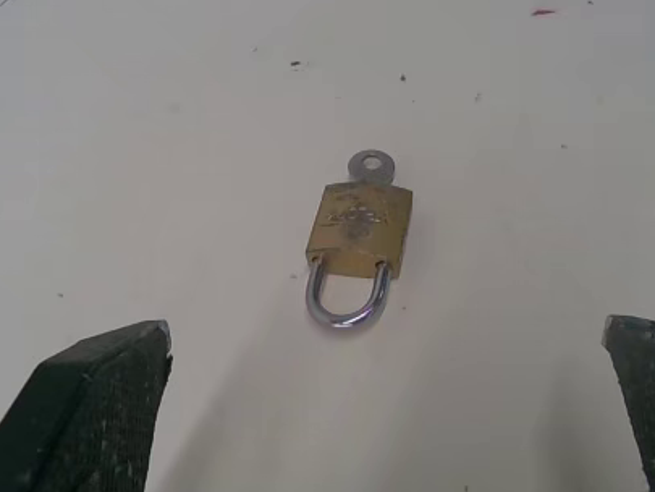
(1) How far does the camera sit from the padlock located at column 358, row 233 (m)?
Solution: Approx. 0.152m.
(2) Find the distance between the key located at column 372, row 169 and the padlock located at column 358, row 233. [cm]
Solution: Approx. 2.6cm.
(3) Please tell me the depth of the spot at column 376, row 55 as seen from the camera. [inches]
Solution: Approx. 8.0in.
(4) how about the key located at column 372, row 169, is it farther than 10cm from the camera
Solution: Yes.
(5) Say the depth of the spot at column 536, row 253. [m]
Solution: Approx. 0.148m.
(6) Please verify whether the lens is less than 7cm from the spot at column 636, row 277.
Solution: No.
